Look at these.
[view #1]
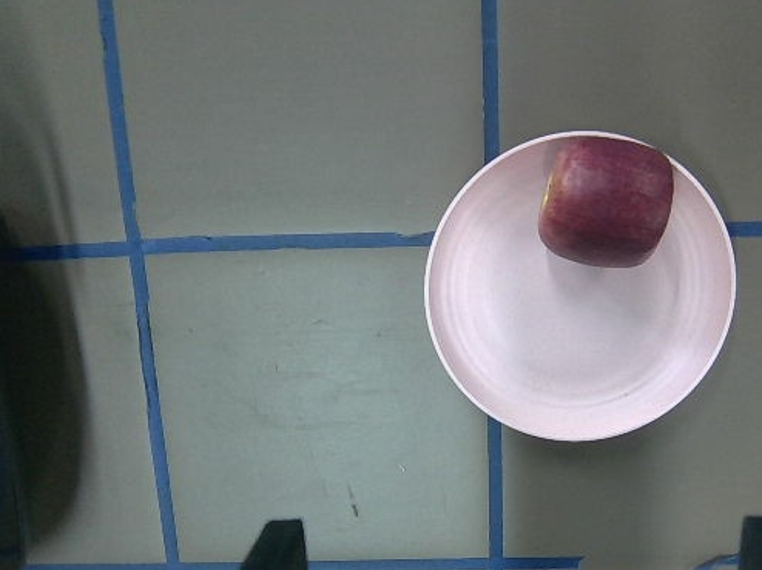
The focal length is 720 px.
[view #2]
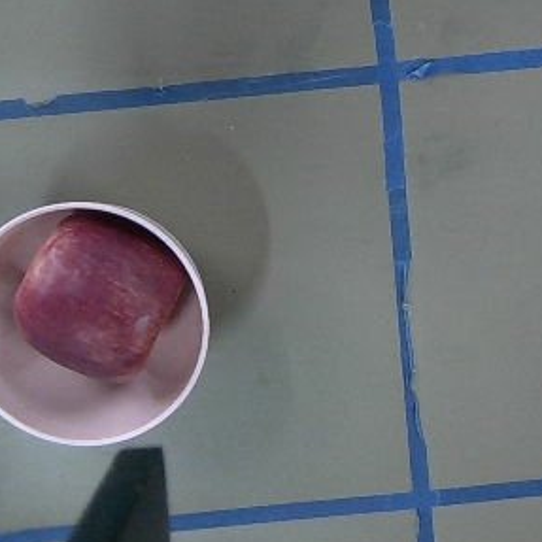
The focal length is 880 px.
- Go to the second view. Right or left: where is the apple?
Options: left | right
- left
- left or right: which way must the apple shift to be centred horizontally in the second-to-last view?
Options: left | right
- left
